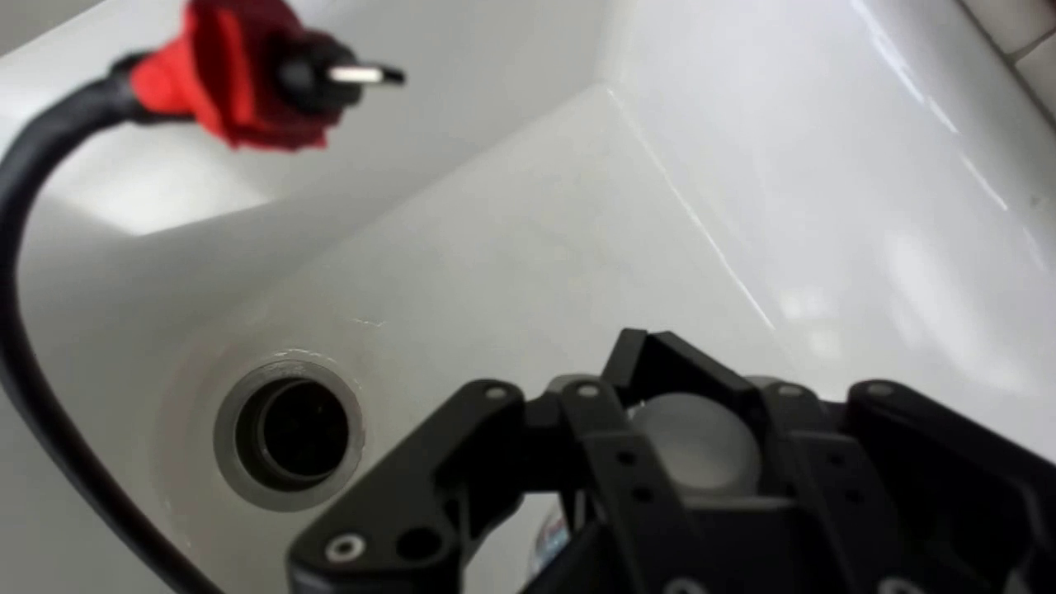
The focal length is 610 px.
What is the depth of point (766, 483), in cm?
9.8
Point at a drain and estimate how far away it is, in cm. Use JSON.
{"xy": [287, 436], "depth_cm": 46.4}
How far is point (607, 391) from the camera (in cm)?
12.4
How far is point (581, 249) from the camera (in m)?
0.473
